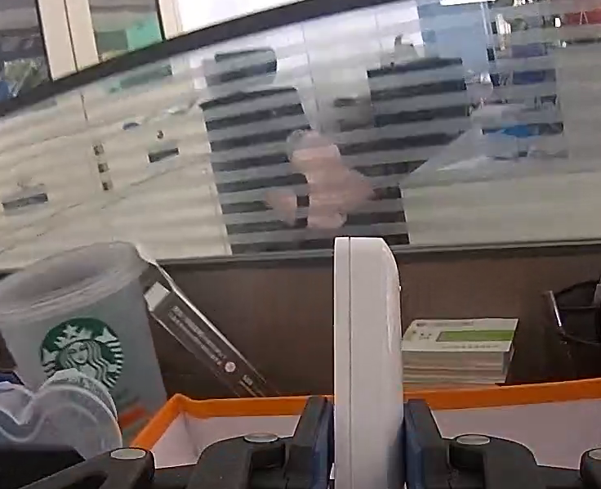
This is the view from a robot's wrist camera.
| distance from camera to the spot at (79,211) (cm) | 69 |
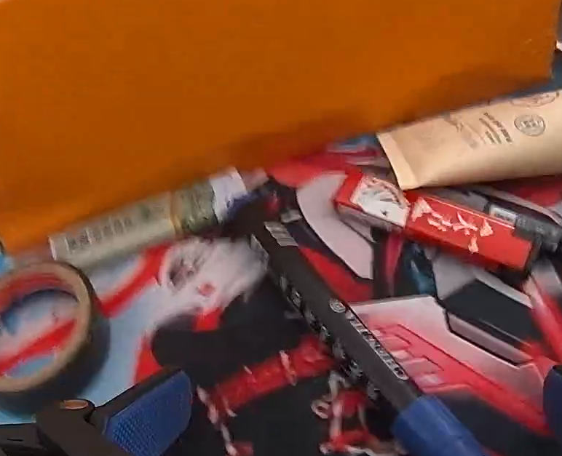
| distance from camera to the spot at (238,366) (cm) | 17 |
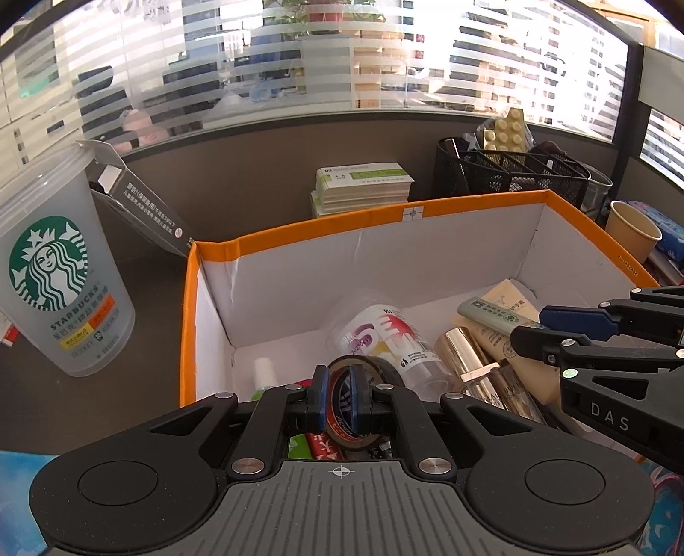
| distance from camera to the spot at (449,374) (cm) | 19 |
